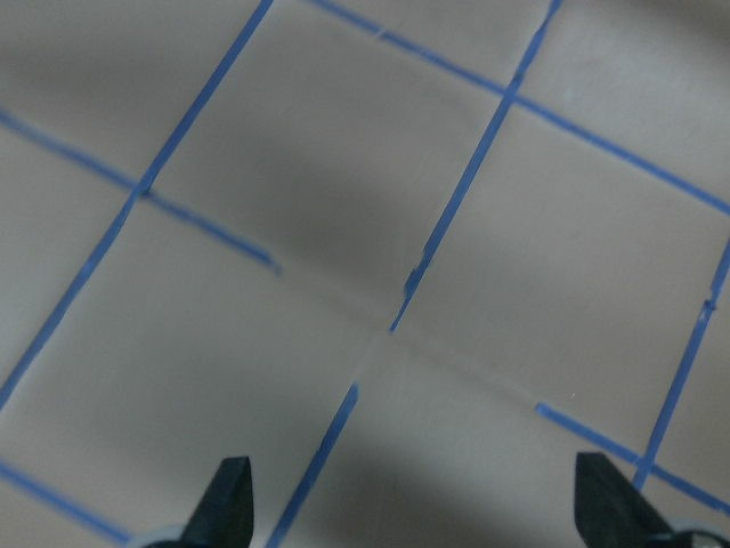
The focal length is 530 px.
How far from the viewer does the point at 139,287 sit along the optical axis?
1.412 ft

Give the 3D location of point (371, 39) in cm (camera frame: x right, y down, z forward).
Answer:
(0.3, -21.9, 48.8)

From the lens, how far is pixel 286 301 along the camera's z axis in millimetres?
437

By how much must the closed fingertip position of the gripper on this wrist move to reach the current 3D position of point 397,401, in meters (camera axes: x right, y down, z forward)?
(0.011, 0.044, 0.268)

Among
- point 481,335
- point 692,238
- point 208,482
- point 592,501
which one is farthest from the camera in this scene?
point 692,238

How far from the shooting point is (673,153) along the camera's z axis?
1.602 feet

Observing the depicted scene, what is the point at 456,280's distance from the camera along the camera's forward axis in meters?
0.450

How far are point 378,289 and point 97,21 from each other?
13.72 inches

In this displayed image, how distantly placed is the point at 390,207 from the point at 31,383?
0.320 meters

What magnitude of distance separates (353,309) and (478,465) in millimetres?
160

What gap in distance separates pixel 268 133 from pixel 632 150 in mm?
331

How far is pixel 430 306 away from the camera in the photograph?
44.4 centimetres

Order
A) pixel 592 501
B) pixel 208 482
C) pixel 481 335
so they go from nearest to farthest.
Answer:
pixel 592 501 < pixel 208 482 < pixel 481 335

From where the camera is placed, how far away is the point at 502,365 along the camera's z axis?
1.442 feet

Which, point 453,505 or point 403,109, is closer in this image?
point 453,505

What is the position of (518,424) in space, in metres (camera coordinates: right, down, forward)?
(0.123, 0.121, 0.432)

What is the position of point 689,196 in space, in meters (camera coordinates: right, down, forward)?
(0.293, -0.072, 0.481)

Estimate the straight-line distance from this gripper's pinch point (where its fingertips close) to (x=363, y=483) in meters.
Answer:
0.276

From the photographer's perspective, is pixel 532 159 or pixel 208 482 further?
pixel 532 159

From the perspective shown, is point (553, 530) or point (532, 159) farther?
point (532, 159)

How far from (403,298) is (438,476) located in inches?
5.70

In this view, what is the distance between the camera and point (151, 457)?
1.336 feet

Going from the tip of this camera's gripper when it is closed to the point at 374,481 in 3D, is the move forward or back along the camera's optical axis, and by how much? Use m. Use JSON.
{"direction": "forward", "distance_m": 0.255}

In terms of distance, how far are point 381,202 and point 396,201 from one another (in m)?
0.013

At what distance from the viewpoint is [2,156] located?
0.443 meters

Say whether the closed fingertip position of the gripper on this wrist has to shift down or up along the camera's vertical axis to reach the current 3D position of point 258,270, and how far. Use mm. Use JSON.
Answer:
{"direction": "up", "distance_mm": 63}

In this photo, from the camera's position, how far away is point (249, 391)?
1.382 ft
